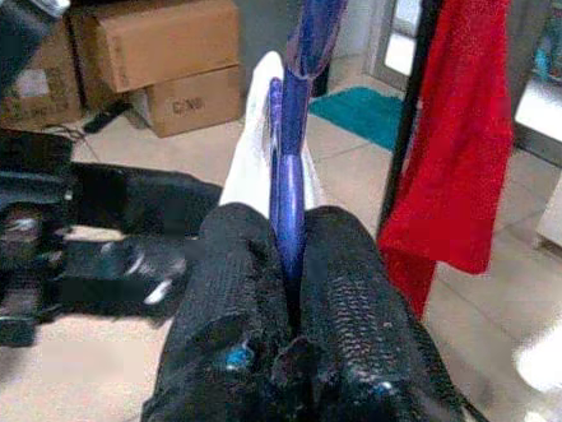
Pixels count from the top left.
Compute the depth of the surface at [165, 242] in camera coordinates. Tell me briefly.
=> Roughly 15.0 centimetres from the viewpoint.
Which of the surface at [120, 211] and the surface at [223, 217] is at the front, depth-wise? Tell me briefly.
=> The closer one is the surface at [223, 217].
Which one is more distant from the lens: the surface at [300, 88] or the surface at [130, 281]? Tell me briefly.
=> That would be the surface at [130, 281].
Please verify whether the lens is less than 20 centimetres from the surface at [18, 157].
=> yes
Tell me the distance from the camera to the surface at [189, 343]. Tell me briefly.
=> 6.1 centimetres, roughly.
